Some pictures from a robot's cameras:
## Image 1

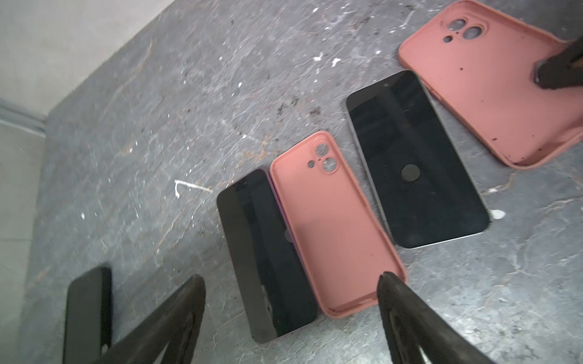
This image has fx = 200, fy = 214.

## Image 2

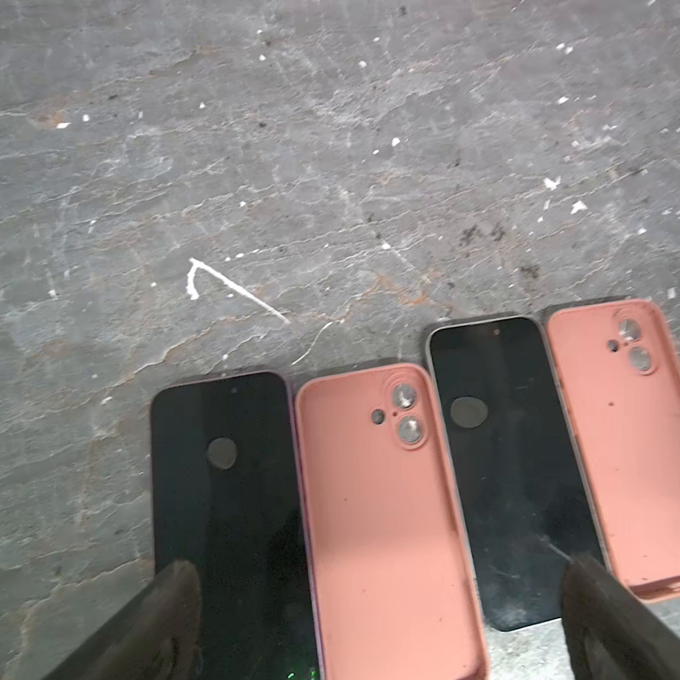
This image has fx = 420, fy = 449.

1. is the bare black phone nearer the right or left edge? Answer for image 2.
right
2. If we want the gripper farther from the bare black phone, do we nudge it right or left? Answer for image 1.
right
